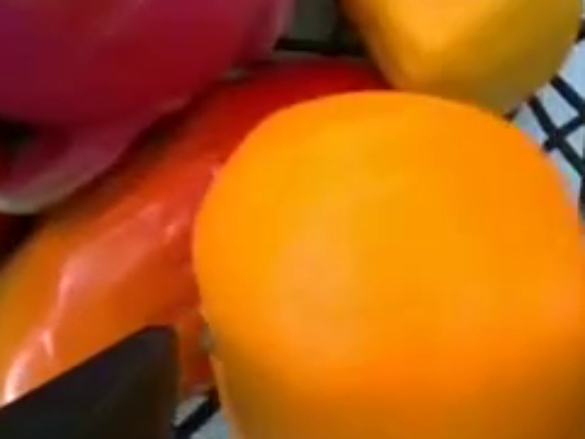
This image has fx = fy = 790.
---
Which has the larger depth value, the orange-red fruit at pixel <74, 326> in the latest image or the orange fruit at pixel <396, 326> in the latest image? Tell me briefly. The orange-red fruit, it's more distant.
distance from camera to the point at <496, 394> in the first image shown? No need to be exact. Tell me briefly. 4 inches from the camera.
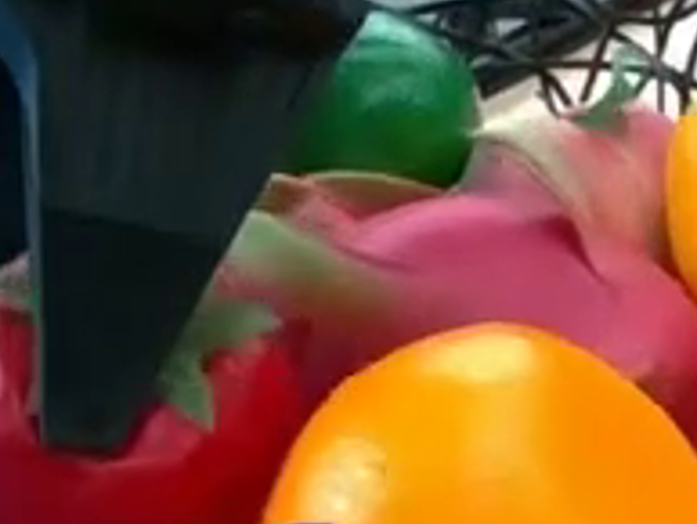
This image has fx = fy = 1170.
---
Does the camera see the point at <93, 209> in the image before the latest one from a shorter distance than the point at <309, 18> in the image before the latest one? Yes.
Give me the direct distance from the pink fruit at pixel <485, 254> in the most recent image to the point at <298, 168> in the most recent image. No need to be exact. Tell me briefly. About 4 inches, straight-line.
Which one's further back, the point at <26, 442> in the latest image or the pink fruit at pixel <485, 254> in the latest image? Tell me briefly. The pink fruit at pixel <485, 254> in the latest image, I'd say.
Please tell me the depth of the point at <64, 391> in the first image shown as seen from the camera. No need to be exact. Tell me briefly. Roughly 3 inches from the viewpoint.
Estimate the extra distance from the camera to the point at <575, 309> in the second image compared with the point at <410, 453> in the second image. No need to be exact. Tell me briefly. By about 3 inches.
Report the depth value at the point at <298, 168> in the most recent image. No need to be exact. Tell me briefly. Around 13 inches.
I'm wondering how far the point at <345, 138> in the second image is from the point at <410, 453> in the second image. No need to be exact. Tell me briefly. About 7 inches apart.
